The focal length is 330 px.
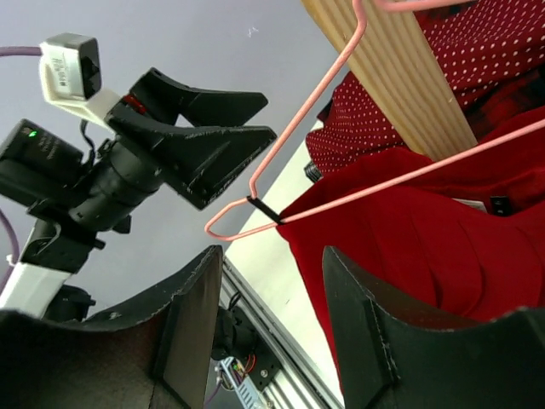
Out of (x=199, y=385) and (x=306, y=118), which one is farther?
(x=306, y=118)

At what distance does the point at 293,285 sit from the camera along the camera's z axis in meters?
0.714

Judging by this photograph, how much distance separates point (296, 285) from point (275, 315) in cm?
7.9

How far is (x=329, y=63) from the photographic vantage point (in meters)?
0.923

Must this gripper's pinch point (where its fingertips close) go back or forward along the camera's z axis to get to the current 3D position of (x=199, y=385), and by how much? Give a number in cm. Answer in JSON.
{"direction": "back", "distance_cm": 4.6}

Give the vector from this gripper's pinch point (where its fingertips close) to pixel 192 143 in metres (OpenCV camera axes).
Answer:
(-0.063, -0.069, 0.107)

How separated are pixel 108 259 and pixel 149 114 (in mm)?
609

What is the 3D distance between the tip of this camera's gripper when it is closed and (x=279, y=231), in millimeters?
133

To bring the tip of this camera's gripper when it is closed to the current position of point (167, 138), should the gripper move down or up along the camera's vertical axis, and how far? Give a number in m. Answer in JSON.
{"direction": "up", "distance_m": 0.071}

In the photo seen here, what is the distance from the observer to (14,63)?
0.593 metres

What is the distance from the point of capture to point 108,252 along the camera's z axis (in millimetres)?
799

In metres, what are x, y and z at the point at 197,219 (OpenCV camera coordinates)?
(-0.209, 0.030, 0.894)

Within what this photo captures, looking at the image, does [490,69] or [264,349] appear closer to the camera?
[490,69]

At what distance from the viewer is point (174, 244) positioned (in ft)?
2.907

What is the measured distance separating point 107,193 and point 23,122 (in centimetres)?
8.7

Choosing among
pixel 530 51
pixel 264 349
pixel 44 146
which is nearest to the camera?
pixel 44 146

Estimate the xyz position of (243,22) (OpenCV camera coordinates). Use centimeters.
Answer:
(-7.5, -42.6, 76.1)

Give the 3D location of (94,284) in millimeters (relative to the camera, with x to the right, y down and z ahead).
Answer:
(-445, 186, 810)

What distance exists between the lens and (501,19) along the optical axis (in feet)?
1.395

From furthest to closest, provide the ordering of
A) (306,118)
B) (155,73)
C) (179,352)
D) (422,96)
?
1. (306,118)
2. (155,73)
3. (422,96)
4. (179,352)

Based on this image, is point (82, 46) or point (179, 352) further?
point (82, 46)

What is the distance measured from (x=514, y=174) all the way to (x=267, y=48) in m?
0.708

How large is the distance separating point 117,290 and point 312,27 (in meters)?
0.841

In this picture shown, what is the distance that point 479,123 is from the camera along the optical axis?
438 millimetres

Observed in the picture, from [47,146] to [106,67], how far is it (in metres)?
0.461

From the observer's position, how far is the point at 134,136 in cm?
24.8

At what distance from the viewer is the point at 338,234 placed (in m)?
0.298
